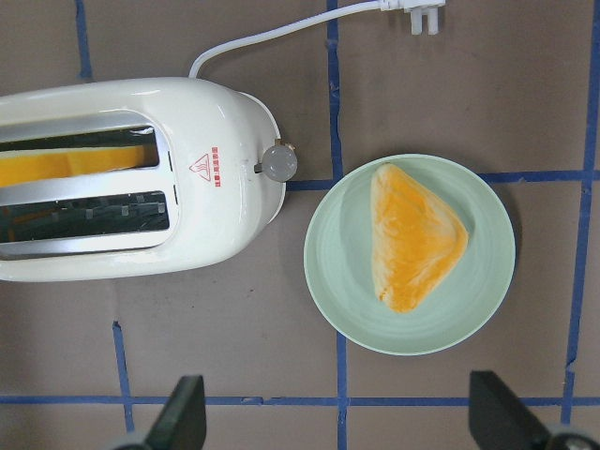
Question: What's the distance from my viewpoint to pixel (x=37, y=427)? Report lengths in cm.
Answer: Roughly 51.4 cm

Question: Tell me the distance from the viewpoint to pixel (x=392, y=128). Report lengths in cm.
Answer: Roughly 41.6 cm

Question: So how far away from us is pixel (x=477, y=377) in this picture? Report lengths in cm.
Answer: Roughly 14.0 cm

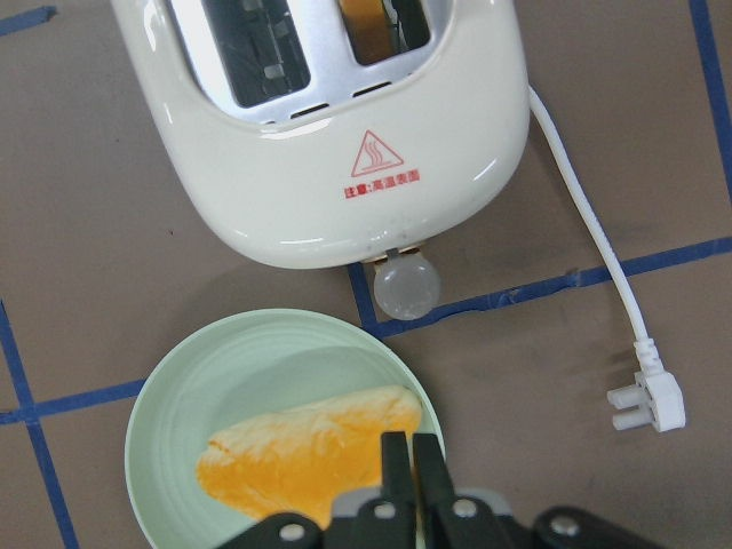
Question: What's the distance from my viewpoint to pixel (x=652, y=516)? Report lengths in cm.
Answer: Roughly 34.1 cm

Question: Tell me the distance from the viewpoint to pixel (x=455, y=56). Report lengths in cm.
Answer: Roughly 16.9 cm

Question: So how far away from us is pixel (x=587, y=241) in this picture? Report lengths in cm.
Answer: Roughly 32.8 cm

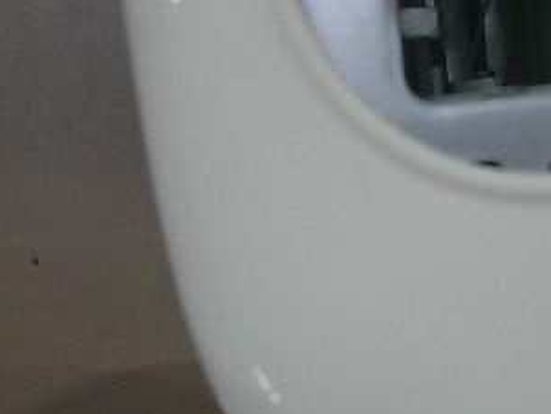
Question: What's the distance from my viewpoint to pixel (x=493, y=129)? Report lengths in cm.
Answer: Roughly 8.9 cm

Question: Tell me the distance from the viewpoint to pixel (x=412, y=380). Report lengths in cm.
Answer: Roughly 8.6 cm

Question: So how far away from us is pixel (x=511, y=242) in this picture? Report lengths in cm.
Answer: Roughly 8.5 cm

